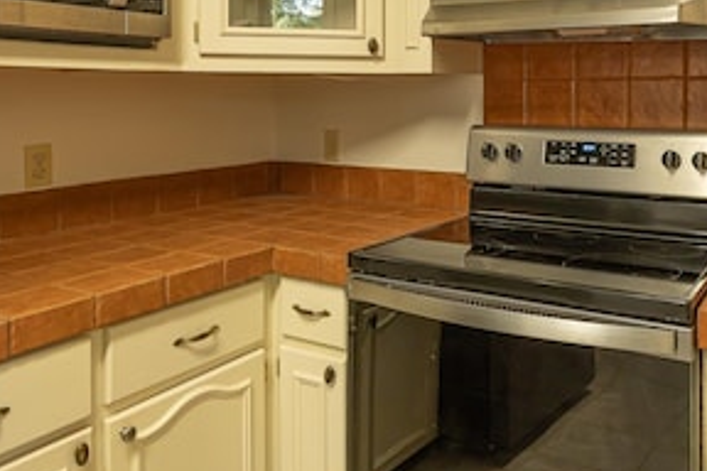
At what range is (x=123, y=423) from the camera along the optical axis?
4.99ft

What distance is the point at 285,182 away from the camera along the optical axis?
2.51 metres

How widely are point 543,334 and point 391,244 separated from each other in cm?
46

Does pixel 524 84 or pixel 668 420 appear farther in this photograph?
pixel 524 84

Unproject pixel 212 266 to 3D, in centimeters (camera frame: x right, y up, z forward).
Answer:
(-29, -5, 161)

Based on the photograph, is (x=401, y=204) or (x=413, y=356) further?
(x=401, y=204)

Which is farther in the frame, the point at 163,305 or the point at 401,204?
the point at 401,204

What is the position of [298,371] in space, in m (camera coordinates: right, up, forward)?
(-0.11, -0.30, 1.74)

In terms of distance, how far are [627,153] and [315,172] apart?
115 centimetres

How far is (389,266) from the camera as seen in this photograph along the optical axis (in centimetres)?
151

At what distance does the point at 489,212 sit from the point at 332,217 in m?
0.46

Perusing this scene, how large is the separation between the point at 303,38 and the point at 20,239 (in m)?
0.84

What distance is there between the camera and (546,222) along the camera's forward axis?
5.75ft

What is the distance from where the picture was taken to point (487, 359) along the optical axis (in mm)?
1389

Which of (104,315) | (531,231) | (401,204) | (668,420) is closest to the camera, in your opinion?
(668,420)

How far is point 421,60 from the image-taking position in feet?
5.79

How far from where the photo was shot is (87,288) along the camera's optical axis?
4.77 ft

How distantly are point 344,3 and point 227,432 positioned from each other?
1.07 metres

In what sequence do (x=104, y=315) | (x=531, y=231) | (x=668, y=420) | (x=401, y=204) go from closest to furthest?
(x=668, y=420) < (x=104, y=315) < (x=531, y=231) < (x=401, y=204)

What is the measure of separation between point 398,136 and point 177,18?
0.77 meters

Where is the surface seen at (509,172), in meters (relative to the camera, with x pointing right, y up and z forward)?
(0.42, 0.17, 1.80)

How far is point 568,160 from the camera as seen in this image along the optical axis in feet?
5.54

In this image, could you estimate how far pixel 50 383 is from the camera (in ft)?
4.55
